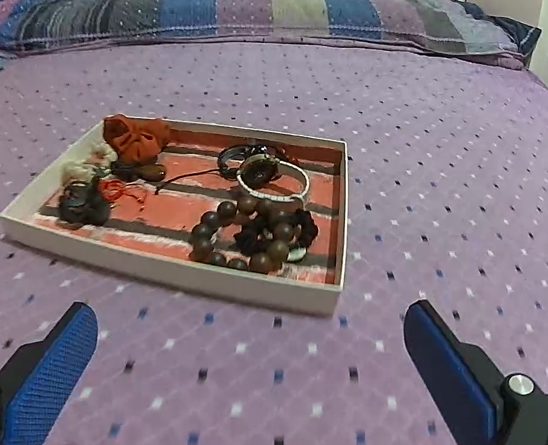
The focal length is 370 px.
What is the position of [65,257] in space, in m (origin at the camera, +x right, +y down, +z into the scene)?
(-0.197, 0.036, 0.316)

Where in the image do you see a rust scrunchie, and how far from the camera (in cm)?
[135, 137], 43.6 cm

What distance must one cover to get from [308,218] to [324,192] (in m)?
0.079

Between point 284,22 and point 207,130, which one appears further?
point 284,22

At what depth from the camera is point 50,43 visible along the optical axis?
35.76 inches

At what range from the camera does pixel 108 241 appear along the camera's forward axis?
34.0 cm

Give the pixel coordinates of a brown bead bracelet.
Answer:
[241,234]

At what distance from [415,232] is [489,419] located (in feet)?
1.109

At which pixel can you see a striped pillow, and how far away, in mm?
(235, 9), 945 mm

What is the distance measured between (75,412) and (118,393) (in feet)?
0.115

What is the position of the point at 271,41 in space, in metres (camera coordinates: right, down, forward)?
(-0.001, -0.508, 0.969)

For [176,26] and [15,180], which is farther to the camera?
[176,26]

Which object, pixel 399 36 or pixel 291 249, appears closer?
pixel 291 249

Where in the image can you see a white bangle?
[275, 185]

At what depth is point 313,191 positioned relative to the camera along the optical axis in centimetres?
42.6

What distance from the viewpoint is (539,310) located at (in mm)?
296

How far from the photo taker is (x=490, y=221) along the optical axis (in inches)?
15.87

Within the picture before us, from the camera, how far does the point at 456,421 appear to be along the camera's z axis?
0.077 m

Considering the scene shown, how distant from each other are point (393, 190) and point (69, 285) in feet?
1.212

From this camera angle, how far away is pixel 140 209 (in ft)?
1.240

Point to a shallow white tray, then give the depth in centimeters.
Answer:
[175,274], 29.2 centimeters

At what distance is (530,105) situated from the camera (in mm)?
782
